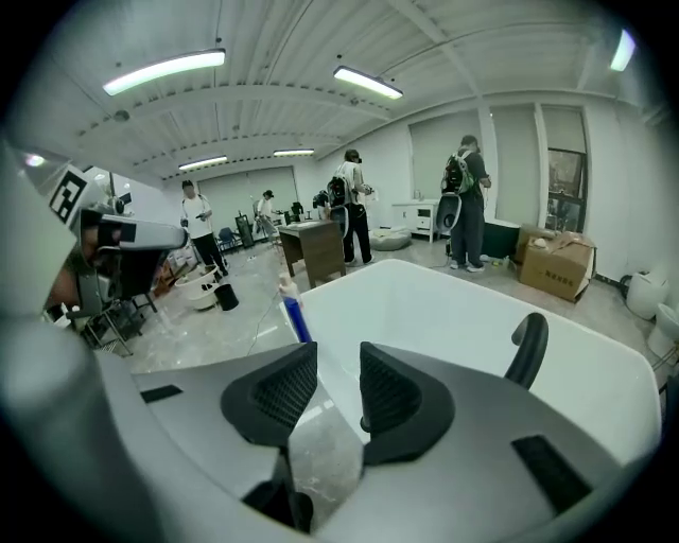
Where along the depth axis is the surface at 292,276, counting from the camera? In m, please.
2.31 meters
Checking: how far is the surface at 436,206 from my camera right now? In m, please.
2.72 meters
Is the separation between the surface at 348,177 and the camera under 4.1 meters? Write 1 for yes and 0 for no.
1
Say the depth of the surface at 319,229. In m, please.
1.56 meters
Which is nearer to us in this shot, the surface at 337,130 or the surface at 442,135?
the surface at 442,135
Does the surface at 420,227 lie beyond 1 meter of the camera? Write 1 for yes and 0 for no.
1
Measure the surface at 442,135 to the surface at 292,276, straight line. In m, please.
3.96 meters
